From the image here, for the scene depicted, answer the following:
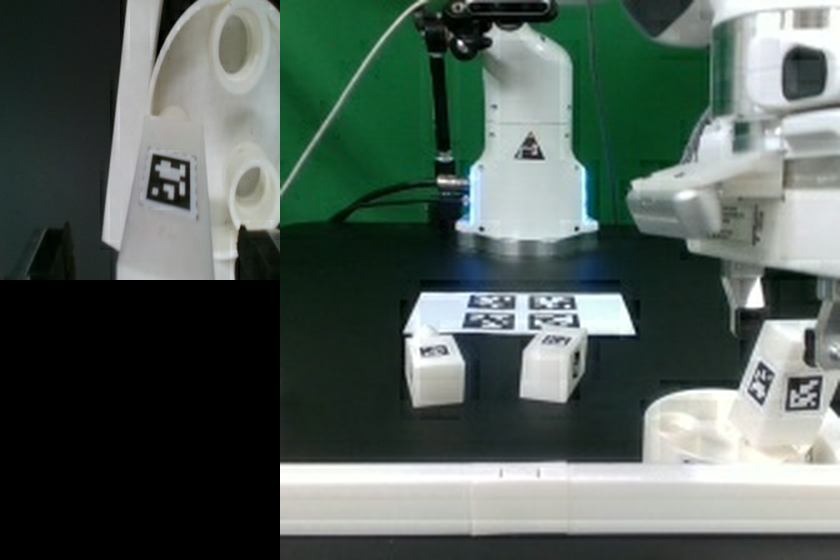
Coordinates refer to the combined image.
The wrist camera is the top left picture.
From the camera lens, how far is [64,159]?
0.187m

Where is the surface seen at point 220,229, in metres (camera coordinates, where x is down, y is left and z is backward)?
(0.041, -0.062, -0.157)

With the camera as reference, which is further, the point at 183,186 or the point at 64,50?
the point at 64,50

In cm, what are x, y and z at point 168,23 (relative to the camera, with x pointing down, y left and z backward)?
(-4.9, -2.0, -15.1)

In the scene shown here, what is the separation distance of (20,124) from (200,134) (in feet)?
0.545

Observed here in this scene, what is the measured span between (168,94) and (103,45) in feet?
0.190

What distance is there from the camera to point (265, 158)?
132 millimetres

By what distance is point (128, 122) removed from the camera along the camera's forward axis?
14.1cm

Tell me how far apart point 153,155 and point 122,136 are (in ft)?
0.131

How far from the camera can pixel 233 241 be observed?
147 mm

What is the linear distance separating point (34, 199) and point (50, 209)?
18 millimetres

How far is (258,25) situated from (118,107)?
0.313 feet

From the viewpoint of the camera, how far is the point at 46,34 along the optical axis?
16.9cm

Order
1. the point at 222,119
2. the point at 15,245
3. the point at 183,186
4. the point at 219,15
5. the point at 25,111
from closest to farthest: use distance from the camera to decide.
the point at 183,186
the point at 219,15
the point at 222,119
the point at 25,111
the point at 15,245

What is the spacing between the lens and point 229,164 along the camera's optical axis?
0.149 meters

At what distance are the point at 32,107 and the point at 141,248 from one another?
0.493ft

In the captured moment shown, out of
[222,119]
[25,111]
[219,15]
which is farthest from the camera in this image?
[25,111]

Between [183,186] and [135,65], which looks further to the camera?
[135,65]

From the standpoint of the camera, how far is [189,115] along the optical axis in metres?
0.155

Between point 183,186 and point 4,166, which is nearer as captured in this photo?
point 183,186

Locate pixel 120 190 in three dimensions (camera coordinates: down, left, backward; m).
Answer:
(0.023, 0.016, -0.151)

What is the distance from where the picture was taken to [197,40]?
14.5 cm

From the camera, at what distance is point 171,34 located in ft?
0.420
